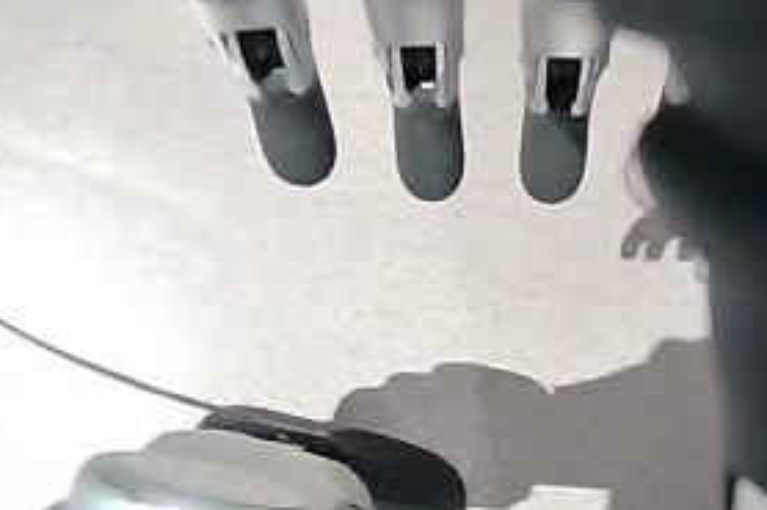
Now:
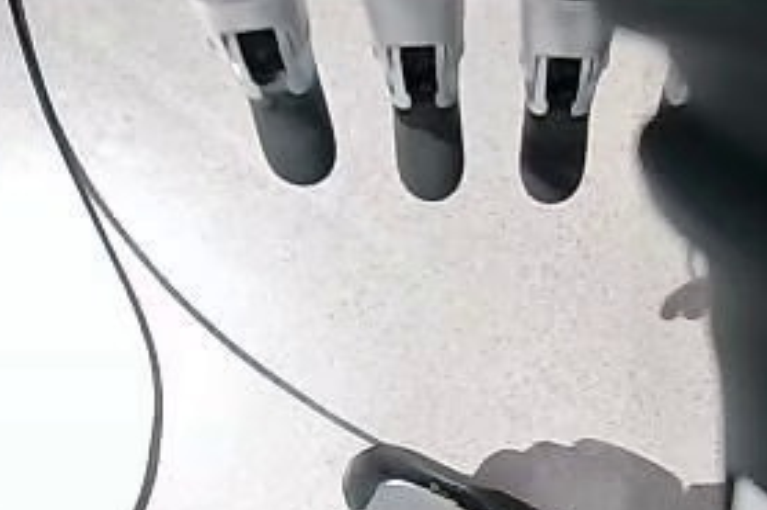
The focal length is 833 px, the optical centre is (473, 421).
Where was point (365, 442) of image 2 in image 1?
[203, 410]
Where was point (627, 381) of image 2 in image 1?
[464, 295]
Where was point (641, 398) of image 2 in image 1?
[481, 309]
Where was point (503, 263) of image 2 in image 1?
[311, 200]
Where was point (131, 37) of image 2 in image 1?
out of view
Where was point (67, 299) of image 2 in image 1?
out of view
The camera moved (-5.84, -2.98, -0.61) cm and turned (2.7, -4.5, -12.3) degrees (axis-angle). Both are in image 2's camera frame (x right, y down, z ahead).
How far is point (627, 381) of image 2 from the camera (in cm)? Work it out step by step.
In image 1: (464, 295)
Lens distortion: small
With the camera's turn undone = (464, 295) rotated by (-2.7, 4.5, 12.3) degrees = (552, 342)
Disparity in x = 552 − 627 = -75 px
Pixels from centre = 552 − 473 = 79 px
Depth = (focal length × move right − pixels from centre × move ahead) ÷ disparity = (833 × (-5.84) − 79 × (-0.61)) ÷ (-75) = (-4864.72 − (-48.19)) ÷ (-75) = -4816.53 ÷ (-75) = 64.2 cm
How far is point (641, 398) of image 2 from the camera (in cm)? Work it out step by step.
In image 1: (481, 309)
Lens distortion: small
With the camera's turn undone = (481, 309) rotated by (-2.7, 4.5, 12.3) degrees = (565, 359)
Disparity in x = 565 − 641 = -76 px
Pixels from centre = 565 − 473 = 92 px
Depth = (focal length × move right − pixels from centre × move ahead) ÷ disparity = (833 × (-5.84) − 92 × (-0.61)) ÷ (-76) = (-4864.72 − (-56.12)) ÷ (-76) = -4808.6 ÷ (-76) = 63.3 cm
